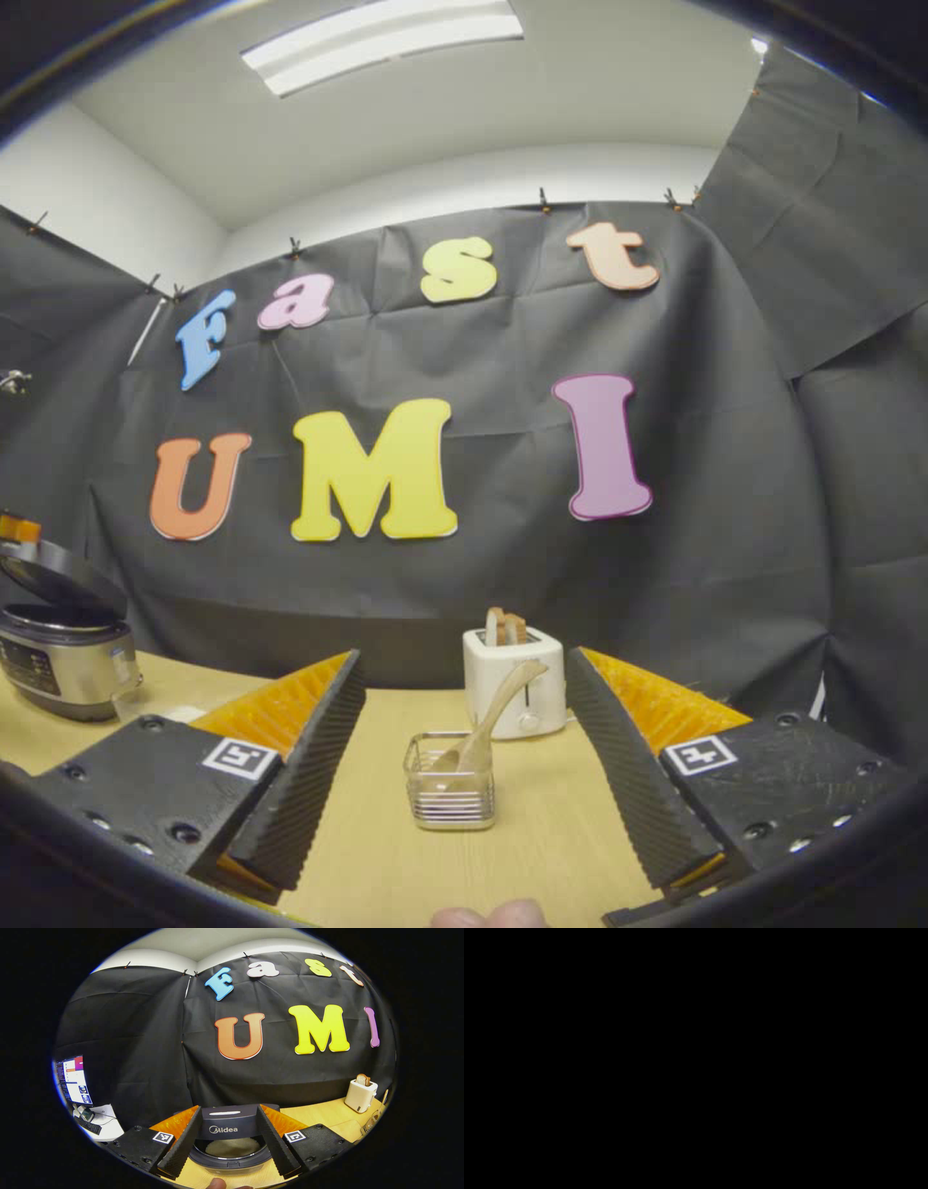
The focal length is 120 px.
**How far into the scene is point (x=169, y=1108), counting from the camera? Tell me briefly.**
64.8 cm or so.

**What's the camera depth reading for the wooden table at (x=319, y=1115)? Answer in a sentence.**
I'd estimate 39.1 cm.

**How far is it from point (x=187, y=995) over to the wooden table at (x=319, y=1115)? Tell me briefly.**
Straight line: 130.6 cm.

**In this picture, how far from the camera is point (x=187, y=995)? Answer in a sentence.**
The depth is 78.5 cm.

